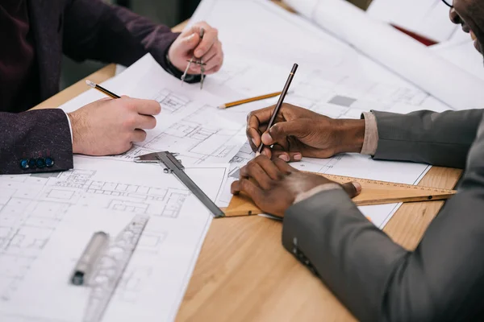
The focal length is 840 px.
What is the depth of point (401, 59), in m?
1.71
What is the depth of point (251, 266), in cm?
113.7
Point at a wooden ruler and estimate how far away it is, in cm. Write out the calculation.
Location: (362, 199)
Edges: (223, 208), (454, 191)
Size in the image = √((454 − 223)² + (208 − 191)²) = 232 px
True size ≈ 35.0 cm
Distance = focal length × true size ÷ size in the image = 840 × 35.0 ÷ 232 = 126.7 cm
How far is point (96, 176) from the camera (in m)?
1.28
